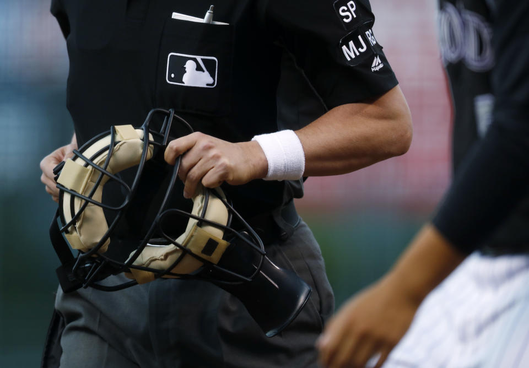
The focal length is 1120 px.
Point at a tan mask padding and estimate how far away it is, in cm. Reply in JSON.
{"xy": [88, 179], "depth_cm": 153.6}
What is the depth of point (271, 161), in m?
1.563
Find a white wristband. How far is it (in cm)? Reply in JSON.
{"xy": [282, 155], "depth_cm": 157.1}
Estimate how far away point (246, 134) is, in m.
1.667
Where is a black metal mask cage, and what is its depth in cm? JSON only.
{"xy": [106, 264], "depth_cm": 158.5}
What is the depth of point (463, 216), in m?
1.172
